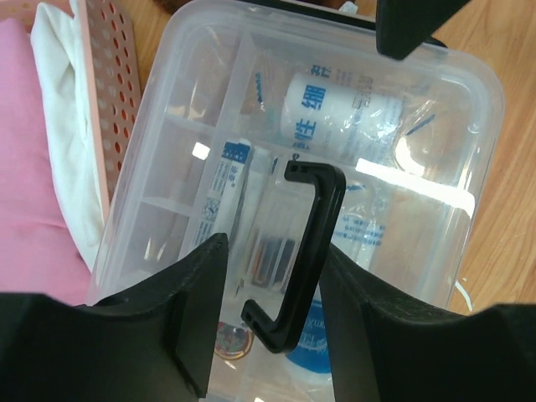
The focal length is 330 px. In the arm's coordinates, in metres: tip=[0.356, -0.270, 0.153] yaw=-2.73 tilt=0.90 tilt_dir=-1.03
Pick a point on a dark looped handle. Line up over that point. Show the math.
Dark looped handle: pixel (280, 334)
Going straight down, the gripper lands at: (274, 243)
Offset right in the image ≈ 0.008 m
Offset up in the image ≈ -0.032 m
Image right, in the arm's axes = (cos(yaw), sin(yaw)) = (cos(-2.73), sin(-2.73)) = (-0.916, -0.400)
Image up, in the arm's axes = (-sin(yaw), cos(yaw)) = (0.400, -0.916)
Move = offset right × image right + offset up × image up = 0.008 × (-0.916, -0.400) + (-0.032) × (0.400, -0.916) = (-0.020, 0.026) m
Goal = tip + move = (0.356, -0.270) + (-0.020, 0.026) = (0.336, -0.244) m
Length of the move = √((-0.020)² + 0.026²) = 0.033 m
Lined up to begin with (within 0.02 m)? 0.033 ≥ 0.02, so no
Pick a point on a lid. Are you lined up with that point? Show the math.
Lid: pixel (257, 88)
Going straight down, the gripper lands at: (274, 243)
Offset right in the image ≈ -0.010 m
Offset up in the image ≈ 0.075 m
Image right, in the arm's axes = (cos(yaw), sin(yaw)) = (cos(-2.73), sin(-2.73)) = (-0.916, -0.400)
Image up, in the arm's axes = (-sin(yaw), cos(yaw)) = (0.400, -0.916)
Move = offset right × image right + offset up × image up = -0.010 × (-0.916, -0.400) + 0.075 × (0.400, -0.916) = (0.039, -0.065) m
Goal = tip + move = (0.356, -0.270) + (0.039, -0.065) = (0.395, -0.335) m
Length of the move = √(0.039² + (-0.065)²) = 0.076 m
Lined up (within 0.02 m)? 0.076 ≥ 0.02, so no
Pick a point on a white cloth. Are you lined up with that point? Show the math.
White cloth: pixel (56, 37)
Going straight down, the gripper lands at: (274, 243)
Offset right in the image ≈ -0.160 m
Offset up in the image ≈ 0.131 m
Image right, in the arm's axes = (cos(yaw), sin(yaw)) = (cos(-2.73), sin(-2.73)) = (-0.916, -0.400)
Image up, in the arm's axes = (-sin(yaw), cos(yaw)) = (0.400, -0.916)
Move = offset right × image right + offset up × image up = -0.160 × (-0.916, -0.400) + 0.131 × (0.400, -0.916) = (0.199, -0.056) m
Goal = tip + move = (0.356, -0.270) + (0.199, -0.056) = (0.555, -0.326) m
Length of the move = √(0.199² + (-0.056)²) = 0.207 m
Lined up (within 0.02 m)? 0.207 ≥ 0.02, so no
